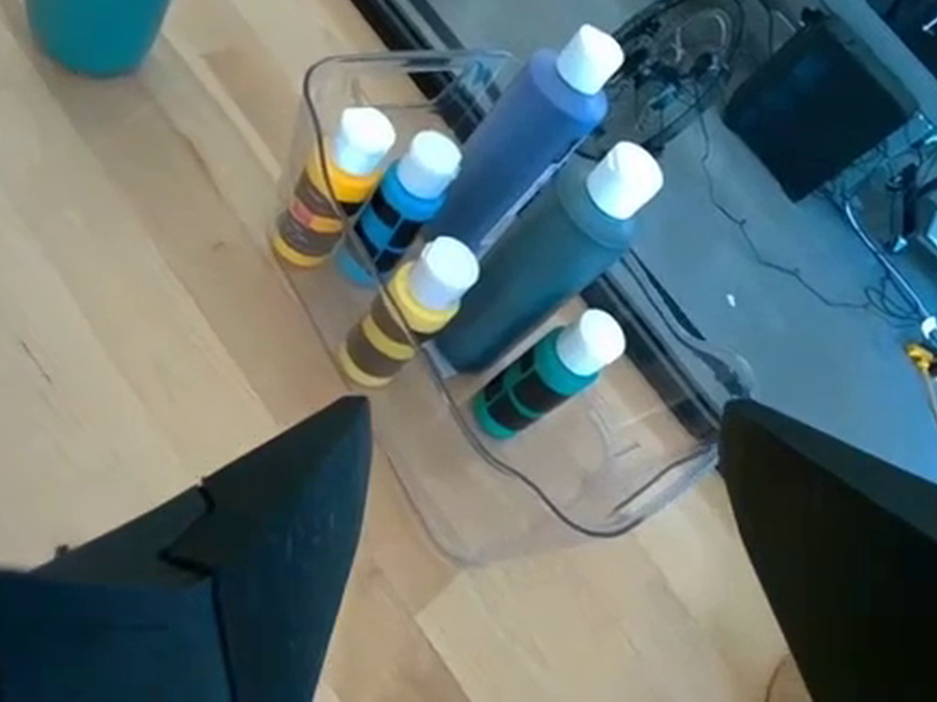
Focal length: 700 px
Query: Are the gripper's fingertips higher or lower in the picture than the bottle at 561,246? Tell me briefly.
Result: The gripper's fingertips are lower in the picture.
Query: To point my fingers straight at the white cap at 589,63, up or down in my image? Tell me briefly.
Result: Up, in its own frame.
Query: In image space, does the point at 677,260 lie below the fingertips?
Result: No.
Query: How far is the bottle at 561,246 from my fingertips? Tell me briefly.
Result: Something like 0.222 m.
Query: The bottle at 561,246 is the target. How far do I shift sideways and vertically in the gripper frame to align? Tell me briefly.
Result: You'd move 0.023 m right and 0.031 m down.
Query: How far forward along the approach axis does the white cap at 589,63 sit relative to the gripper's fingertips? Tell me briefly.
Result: Roughly 0.270 m.
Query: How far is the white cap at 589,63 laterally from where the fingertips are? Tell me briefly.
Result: Best guess: 0.039 m right.
